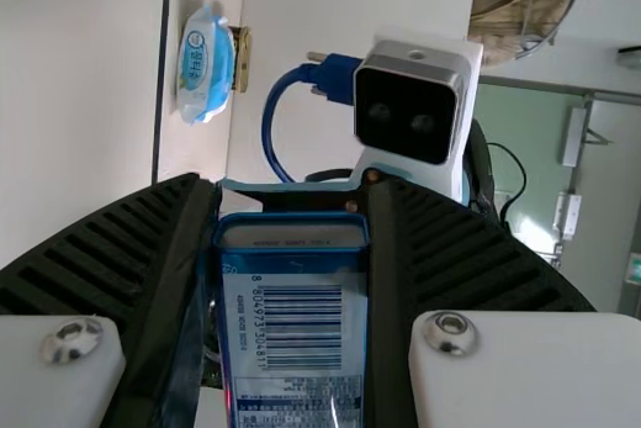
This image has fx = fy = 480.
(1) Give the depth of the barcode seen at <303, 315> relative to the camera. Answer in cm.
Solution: Roughly 11.0 centimeters
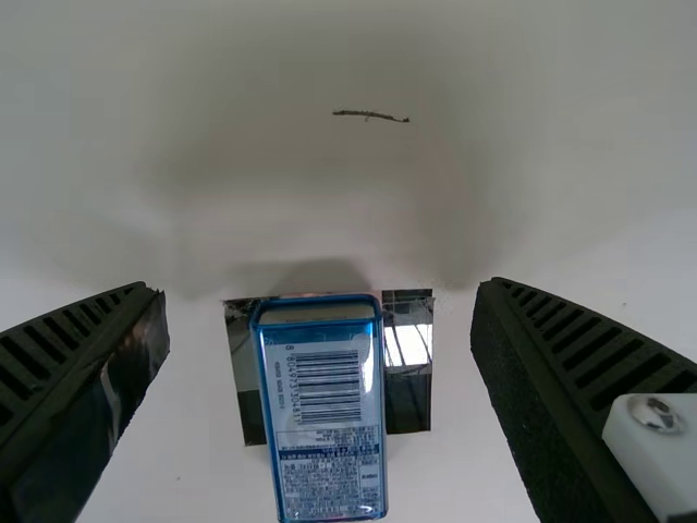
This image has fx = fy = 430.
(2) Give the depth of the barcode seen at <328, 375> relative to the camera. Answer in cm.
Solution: Roughly 12.7 centimeters
